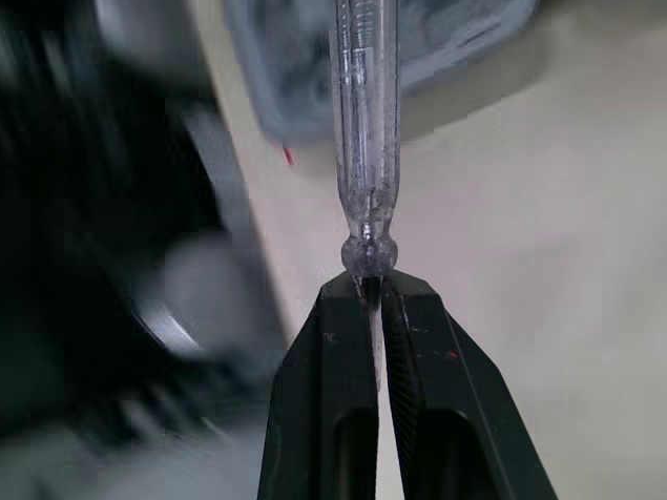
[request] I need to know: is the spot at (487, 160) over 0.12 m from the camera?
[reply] yes
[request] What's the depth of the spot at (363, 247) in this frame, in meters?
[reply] 0.093 m
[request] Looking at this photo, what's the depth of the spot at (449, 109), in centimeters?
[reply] 16.4 cm
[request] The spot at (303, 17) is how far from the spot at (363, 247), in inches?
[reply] 5.4 in
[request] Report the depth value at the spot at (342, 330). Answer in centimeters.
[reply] 6.7 cm
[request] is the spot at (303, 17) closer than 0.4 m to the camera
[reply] yes
